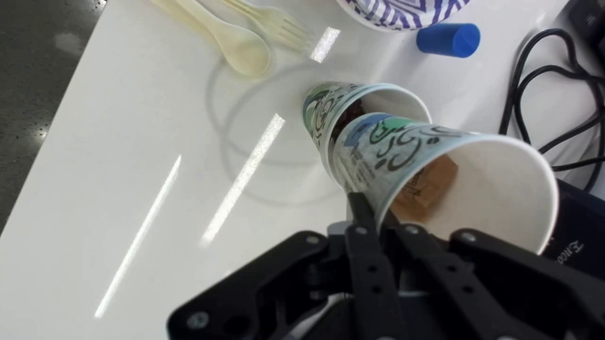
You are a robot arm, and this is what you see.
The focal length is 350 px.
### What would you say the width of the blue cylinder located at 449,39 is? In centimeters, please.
About 3.0 centimeters

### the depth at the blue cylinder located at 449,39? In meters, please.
About 0.313 meters

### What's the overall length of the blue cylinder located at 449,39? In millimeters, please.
About 64 millimeters

